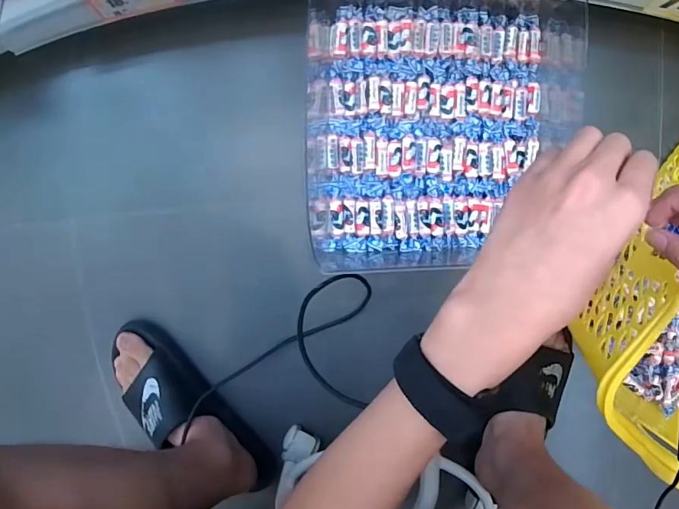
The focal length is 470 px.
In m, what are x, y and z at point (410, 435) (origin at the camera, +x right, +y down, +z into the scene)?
(0.037, 0.104, 0.257)

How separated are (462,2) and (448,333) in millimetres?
375

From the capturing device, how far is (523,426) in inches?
18.01

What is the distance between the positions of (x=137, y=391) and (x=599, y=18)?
809mm

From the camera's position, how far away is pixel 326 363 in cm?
58.2

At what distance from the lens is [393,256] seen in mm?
515

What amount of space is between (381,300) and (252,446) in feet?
0.928

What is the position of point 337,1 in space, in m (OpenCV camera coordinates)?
(-0.021, -0.266, 0.453)

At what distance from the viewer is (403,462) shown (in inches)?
10.07

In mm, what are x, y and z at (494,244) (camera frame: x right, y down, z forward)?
(86, -6, 251)

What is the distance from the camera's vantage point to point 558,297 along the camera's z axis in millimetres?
228

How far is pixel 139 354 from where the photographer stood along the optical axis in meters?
0.579

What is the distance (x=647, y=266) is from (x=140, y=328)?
613mm

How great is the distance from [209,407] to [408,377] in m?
0.406

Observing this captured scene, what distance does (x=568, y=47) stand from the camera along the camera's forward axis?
18.02 inches

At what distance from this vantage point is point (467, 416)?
0.235m

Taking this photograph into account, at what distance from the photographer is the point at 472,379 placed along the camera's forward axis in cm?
23.4
